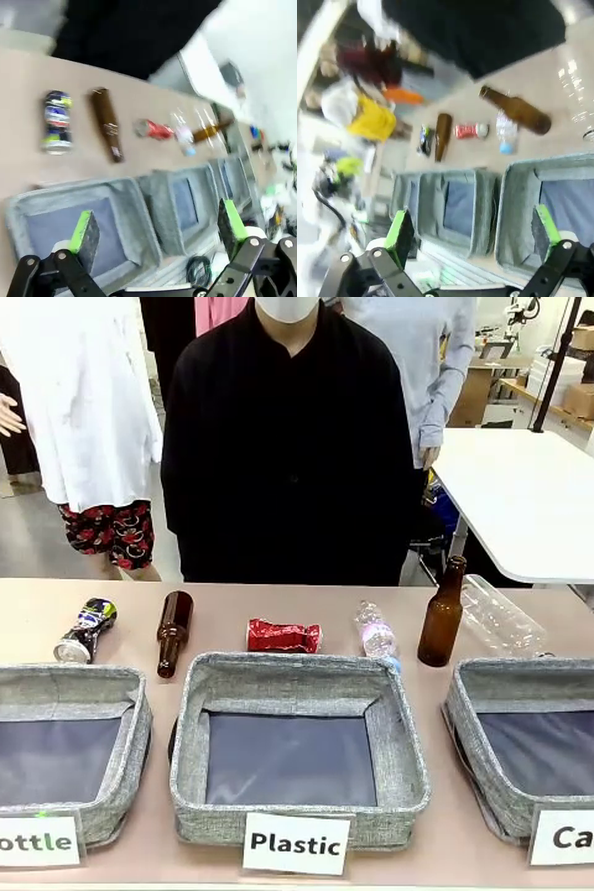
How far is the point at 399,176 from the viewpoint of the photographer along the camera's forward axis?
1.056 m

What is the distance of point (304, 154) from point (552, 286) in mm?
5692

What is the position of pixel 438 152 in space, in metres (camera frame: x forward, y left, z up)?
(0.860, 0.025, -0.013)

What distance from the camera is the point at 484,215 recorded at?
51.0 centimetres

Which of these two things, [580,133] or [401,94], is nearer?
[580,133]

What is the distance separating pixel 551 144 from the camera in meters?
0.462

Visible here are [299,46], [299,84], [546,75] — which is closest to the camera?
[546,75]

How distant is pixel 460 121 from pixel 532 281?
77.0 cm

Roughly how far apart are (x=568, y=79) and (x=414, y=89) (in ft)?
6.264

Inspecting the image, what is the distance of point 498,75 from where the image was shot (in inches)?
27.37

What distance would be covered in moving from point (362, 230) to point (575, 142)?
235.1 centimetres

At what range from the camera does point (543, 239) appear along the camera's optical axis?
10.6 centimetres

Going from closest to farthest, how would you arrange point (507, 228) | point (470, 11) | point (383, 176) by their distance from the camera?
point (507, 228)
point (470, 11)
point (383, 176)

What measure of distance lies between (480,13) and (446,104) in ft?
1.451

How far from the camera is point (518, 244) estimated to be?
44.3cm

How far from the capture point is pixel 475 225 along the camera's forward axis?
49.5 cm

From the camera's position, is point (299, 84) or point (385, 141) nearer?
point (385, 141)

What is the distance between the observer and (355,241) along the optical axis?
7.526 ft

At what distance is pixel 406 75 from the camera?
208.3cm

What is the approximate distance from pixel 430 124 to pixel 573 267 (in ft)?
3.272

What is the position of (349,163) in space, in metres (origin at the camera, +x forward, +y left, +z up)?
(4.525, 2.073, -0.302)

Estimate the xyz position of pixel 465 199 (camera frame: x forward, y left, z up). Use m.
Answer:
(0.675, -0.061, -0.157)
